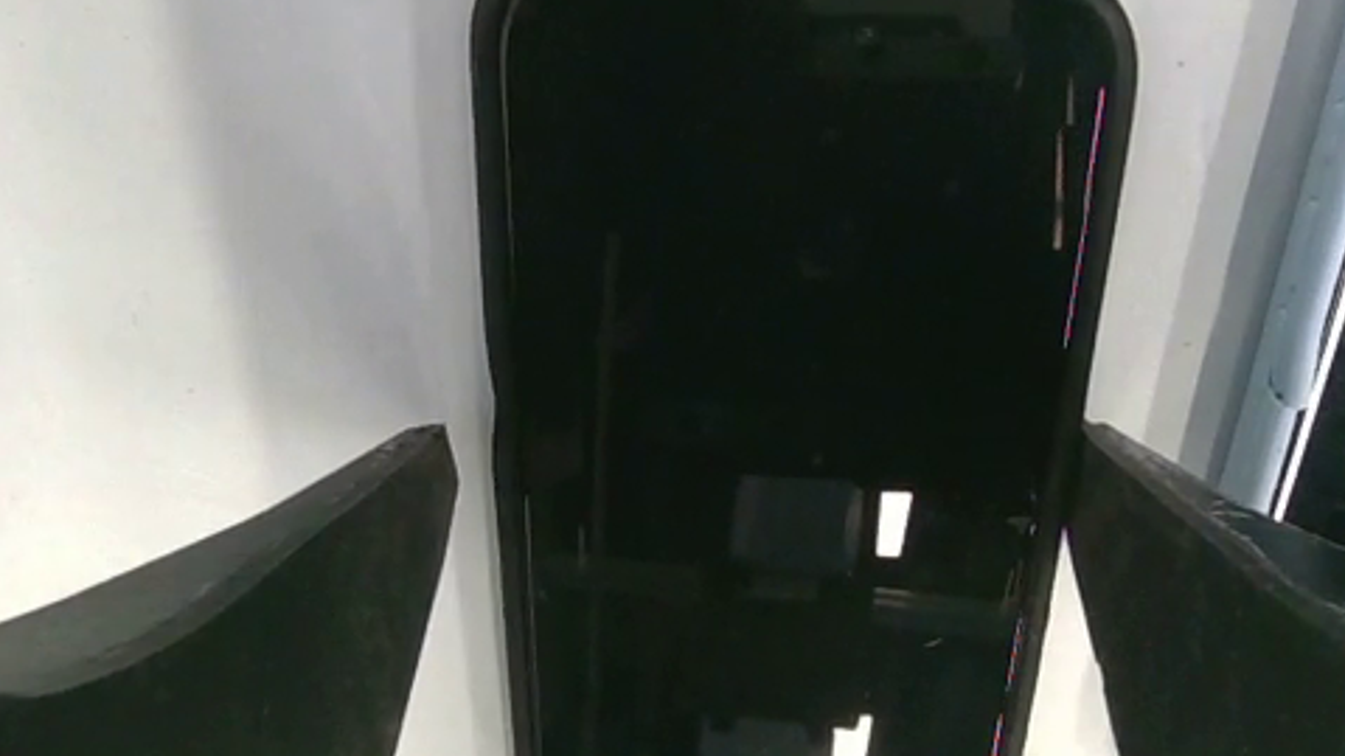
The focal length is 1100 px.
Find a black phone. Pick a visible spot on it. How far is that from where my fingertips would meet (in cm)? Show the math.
Where the fingertips would meet: pixel (754, 437), depth ≈ 14.9 cm
Black phone: pixel (798, 172), depth ≈ 13.1 cm
Ahead = object depth - fingertip depth = 13.1 - 14.9 = -1.8 cm
Right of the fingertips ≈ 0.6 cm
Down from the fingertips ≈ -3.4 cm
Straight-line distance = √(ahead² + right² + down²) = √((-1.8)² + 0.6² + (-3.4)²) = 3.9 cm
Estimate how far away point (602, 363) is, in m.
0.142
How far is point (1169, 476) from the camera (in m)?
0.122
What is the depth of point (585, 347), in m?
0.141
